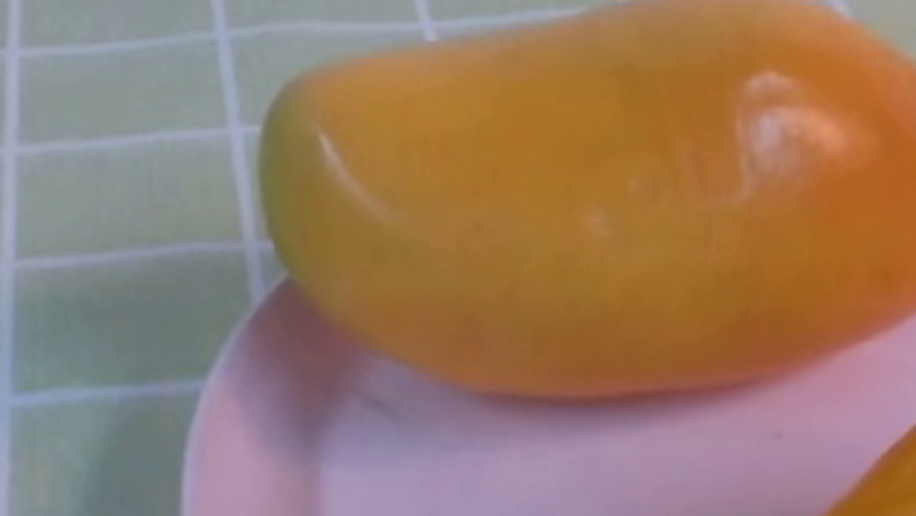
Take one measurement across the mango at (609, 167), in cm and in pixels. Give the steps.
Physical size ≈ 6.2 cm
Endpoints: (578, 13), (654, 391)
Size in pixels = √((654 - 578)² + (391 - 13)²) = 386 px
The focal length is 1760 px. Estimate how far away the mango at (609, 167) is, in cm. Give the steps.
Distance from the camera = focal length × physical size / size in pixels = 1760 × 6.2 / 386 = 28.3 cm
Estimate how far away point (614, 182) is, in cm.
26.5
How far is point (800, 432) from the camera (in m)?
0.300
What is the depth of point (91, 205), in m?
0.359
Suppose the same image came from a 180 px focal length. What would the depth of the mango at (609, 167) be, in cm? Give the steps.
Distance from the camera = focal length × physical size / size in pixels = 180 × 6.2 / 386 = 2.9 cm
